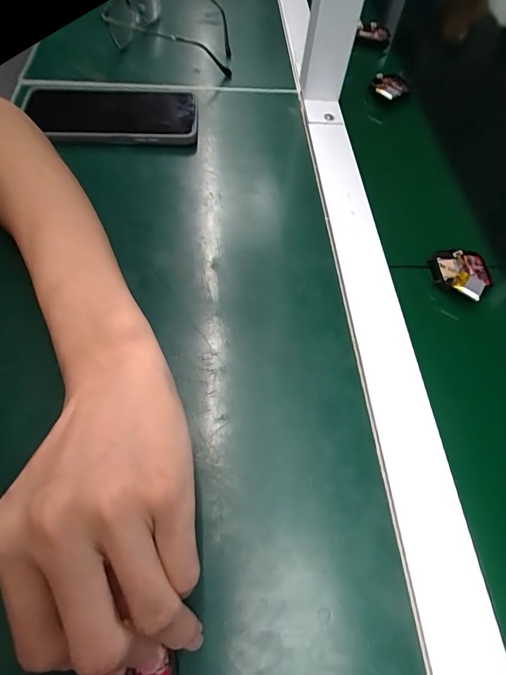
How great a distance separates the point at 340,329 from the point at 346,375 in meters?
0.035

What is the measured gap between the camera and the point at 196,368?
0.263m

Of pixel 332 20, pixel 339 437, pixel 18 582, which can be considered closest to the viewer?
pixel 18 582

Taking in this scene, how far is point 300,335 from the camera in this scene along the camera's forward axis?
286mm

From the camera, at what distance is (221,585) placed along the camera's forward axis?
0.670ft

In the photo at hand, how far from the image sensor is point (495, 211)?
4.981 feet

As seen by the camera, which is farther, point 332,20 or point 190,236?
point 332,20

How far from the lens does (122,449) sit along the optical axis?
162 millimetres

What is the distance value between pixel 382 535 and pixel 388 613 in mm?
36

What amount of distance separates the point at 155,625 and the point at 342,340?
19.8cm

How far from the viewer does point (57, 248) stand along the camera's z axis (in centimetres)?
23.0

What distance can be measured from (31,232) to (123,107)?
215 mm

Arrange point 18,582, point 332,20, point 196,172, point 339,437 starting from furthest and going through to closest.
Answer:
1. point 332,20
2. point 196,172
3. point 339,437
4. point 18,582

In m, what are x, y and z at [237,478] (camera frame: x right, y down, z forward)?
(-0.009, 0.083, 0.233)

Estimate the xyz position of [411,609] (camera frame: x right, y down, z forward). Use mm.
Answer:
(82, 141, 203)

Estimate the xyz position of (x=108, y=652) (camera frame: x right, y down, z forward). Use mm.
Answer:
(-50, 109, 136)

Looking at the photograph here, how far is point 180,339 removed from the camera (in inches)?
10.61

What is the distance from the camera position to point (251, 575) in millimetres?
208

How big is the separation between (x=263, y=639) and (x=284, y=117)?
0.433 meters

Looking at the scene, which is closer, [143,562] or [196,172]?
[143,562]

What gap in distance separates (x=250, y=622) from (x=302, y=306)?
199 mm

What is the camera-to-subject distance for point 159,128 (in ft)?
1.190

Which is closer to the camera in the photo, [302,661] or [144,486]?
[144,486]
